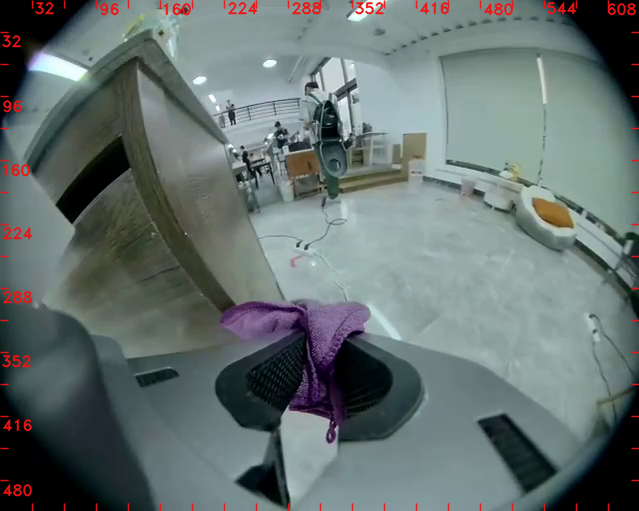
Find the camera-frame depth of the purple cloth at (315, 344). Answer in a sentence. The camera depth at the purple cloth at (315, 344) is 0.3 ft.
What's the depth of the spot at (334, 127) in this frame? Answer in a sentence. The camera depth at the spot at (334, 127) is 4.7 ft.
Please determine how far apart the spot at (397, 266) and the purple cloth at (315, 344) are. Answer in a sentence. In the real scene, the spot at (397, 266) and the purple cloth at (315, 344) are separated by 2.9 ft, point to point.
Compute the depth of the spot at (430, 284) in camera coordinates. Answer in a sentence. The camera is separated from the spot at (430, 284) by 2.3 ft.
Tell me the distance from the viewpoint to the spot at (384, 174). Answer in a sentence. Relative to the camera, the spot at (384, 174) sits at a depth of 8.3 ft.
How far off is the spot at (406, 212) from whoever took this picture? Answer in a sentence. The spot at (406, 212) appears at a camera distance of 4.8 ft.
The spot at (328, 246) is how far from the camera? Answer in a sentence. The spot at (328, 246) lies at roughly 3.7 ft from the camera.
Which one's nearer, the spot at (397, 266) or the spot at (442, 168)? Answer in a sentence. Between the spot at (397, 266) and the spot at (442, 168), the one more in the foreground is the spot at (397, 266).
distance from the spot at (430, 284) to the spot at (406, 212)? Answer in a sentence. The distance from the spot at (430, 284) to the spot at (406, 212) is 3.3 ft.
